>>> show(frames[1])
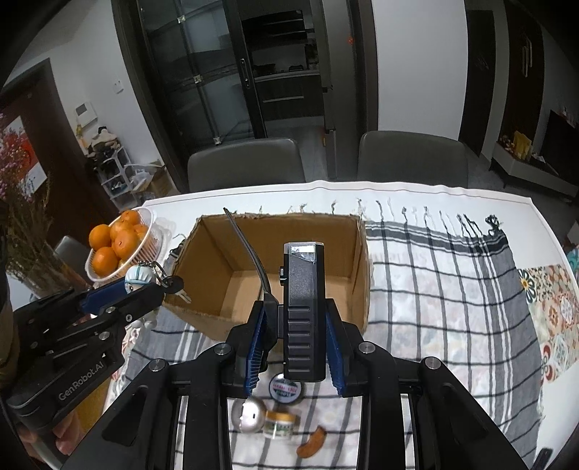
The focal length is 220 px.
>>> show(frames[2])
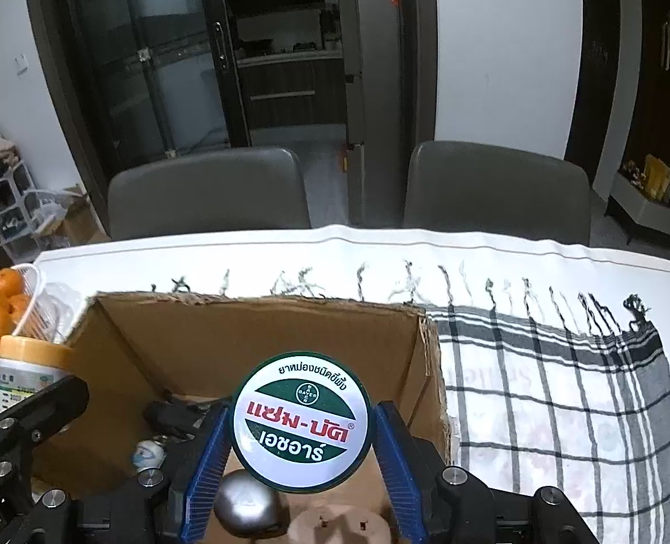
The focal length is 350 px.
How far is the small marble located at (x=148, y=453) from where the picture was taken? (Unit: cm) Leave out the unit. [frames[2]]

23.3

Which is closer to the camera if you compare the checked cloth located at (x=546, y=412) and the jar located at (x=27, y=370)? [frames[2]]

jar

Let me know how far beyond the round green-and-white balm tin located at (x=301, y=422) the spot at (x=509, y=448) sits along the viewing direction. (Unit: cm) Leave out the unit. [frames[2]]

15.3

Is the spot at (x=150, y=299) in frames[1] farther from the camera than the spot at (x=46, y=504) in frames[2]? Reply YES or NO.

YES

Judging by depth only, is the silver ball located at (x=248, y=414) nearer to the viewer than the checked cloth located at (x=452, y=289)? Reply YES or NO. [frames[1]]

YES

